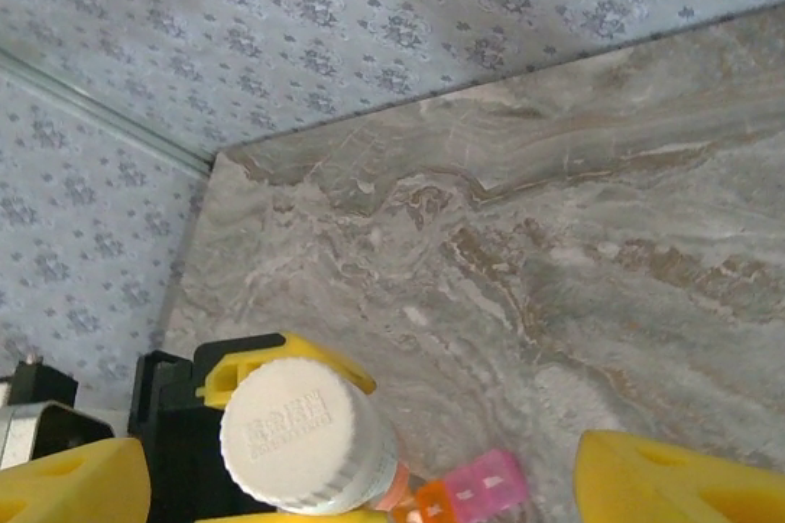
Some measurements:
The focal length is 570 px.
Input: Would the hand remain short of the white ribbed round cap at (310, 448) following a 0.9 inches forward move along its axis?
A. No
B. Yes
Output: B.
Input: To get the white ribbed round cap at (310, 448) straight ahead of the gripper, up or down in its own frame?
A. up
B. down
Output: B.
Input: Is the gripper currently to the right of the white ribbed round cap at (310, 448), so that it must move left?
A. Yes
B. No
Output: A.
